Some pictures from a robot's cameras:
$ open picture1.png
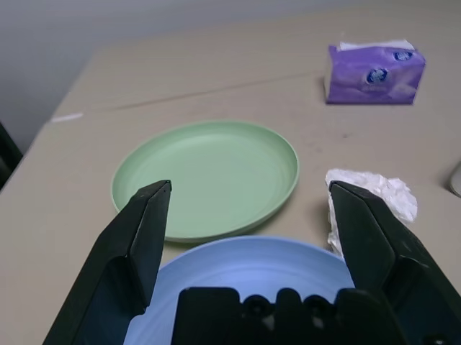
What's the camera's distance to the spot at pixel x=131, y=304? 8.5 centimeters
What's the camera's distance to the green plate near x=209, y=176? 30.9 centimeters
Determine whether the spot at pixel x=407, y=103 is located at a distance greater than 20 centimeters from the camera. Yes
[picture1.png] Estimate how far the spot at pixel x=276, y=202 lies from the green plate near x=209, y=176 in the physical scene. 8.4 centimeters
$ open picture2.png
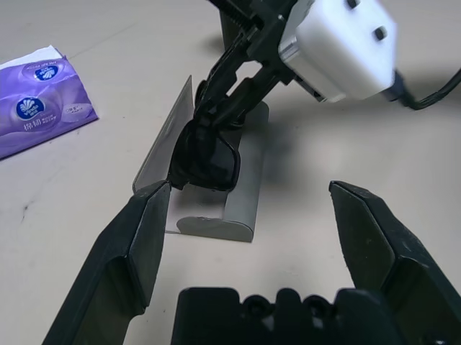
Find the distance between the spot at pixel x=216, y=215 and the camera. 20.5 centimeters
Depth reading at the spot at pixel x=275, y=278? 18.8 centimeters
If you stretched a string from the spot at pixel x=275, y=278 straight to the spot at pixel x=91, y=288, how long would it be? 14.3 centimeters
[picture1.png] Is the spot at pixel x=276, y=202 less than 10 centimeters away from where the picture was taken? No
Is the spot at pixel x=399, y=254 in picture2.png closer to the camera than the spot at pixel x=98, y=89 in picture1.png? Yes
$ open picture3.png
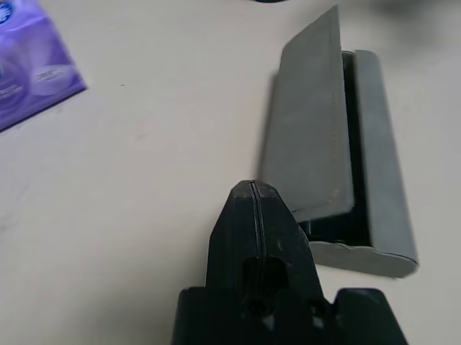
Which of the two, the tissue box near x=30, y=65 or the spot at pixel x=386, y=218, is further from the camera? The tissue box near x=30, y=65
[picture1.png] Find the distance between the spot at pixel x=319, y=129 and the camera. 37.2 centimeters
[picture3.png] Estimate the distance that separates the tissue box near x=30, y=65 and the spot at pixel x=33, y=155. 6.3 centimeters
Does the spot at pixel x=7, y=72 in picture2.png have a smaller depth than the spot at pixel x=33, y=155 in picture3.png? No
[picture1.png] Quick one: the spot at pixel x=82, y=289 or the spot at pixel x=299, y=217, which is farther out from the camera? The spot at pixel x=299, y=217
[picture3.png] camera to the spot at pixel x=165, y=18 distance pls 30.1 centimeters
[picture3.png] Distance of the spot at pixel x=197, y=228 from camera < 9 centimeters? No
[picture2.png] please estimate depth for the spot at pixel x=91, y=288 6.7 centimeters
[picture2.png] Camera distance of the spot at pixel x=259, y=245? 20.6 centimeters
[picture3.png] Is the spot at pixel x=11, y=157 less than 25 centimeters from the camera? Yes
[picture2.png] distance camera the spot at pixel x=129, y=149 29.7 centimeters
